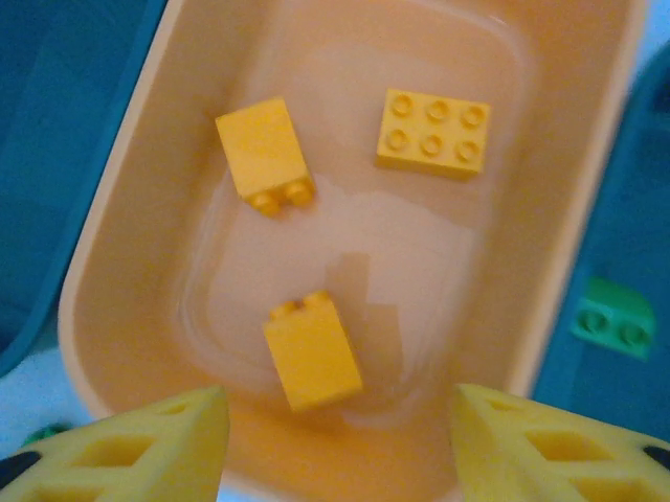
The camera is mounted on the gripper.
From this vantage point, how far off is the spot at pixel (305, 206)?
20.9 centimeters
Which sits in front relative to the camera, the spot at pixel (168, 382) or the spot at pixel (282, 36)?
the spot at pixel (168, 382)
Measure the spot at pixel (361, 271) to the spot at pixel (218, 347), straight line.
8.2 centimeters
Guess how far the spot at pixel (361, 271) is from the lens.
20.6 centimeters
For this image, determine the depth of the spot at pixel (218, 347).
20.6 centimeters
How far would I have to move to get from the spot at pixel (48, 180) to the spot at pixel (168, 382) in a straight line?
12.8 centimeters
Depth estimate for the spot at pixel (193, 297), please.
20.9 centimeters
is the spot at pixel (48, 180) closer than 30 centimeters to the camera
yes
